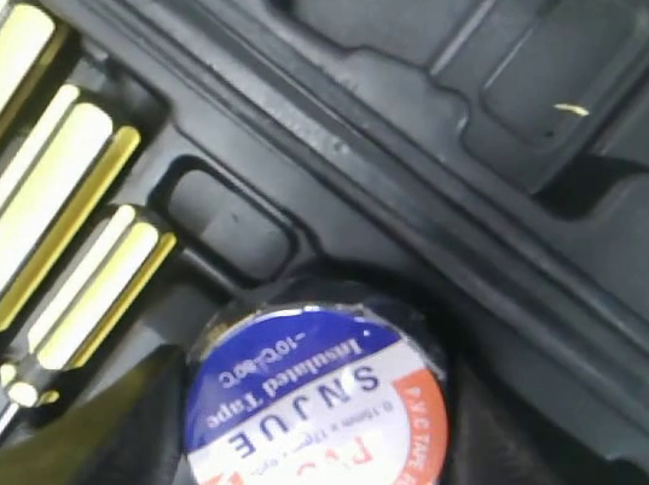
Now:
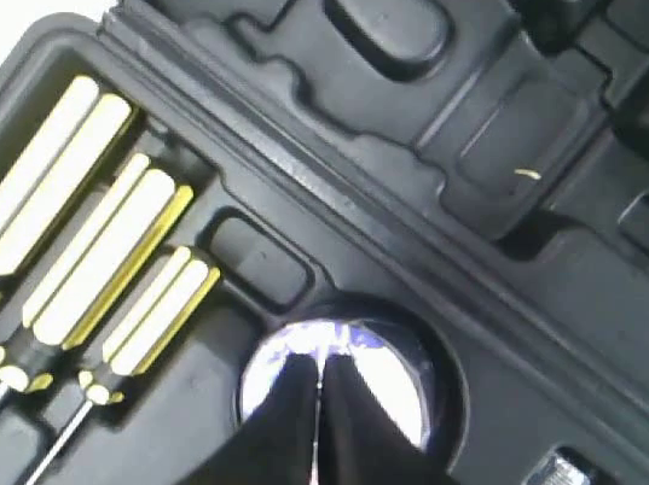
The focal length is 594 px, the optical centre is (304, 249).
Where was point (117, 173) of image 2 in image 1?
[44, 112]
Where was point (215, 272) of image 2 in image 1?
[169, 238]
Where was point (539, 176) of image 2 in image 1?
[587, 112]
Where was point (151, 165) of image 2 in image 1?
[80, 99]
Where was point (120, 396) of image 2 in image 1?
[53, 395]
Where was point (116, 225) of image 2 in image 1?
[39, 177]
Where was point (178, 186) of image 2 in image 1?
[117, 126]
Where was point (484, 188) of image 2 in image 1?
[514, 128]
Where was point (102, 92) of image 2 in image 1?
[13, 2]
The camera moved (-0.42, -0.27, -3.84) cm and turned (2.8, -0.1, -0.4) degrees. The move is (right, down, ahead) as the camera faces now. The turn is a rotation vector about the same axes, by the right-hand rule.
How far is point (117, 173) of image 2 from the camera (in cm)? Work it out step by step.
Match in image 1: (44, 112)
Lens distortion: small
With the camera's turn undone = (44, 112) rotated by (-2.8, 0.1, 0.4) degrees = (49, 141)
Disparity in x = 49 − 117 = -68 px
Pixels from centre = 49 − 304 = -255 px
Depth = (focal length × move right − pixels from centre × move ahead) ÷ disparity = (594 × (-0.42) − (-255) × (-3.84)) ÷ (-68) = (-249.48 − 979.2) ÷ (-68) = -1228.68 ÷ (-68) = 18.1 cm
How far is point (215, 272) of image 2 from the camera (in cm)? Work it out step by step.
Match in image 1: (169, 238)
Lens distortion: small
With the camera's turn undone = (169, 238) rotated by (-2.8, 0.1, 0.4) degrees = (170, 266)
Disparity in x = 170 − 215 = -45 px
Pixels from centre = 170 − 304 = -134 px
Depth = (focal length × move right − pixels from centre × move ahead) ÷ disparity = (594 × (-0.42) − (-134) × (-3.84)) ÷ (-45) = (-249.48 − 514.56) ÷ (-45) = -764.04 ÷ (-45) = 17.0 cm
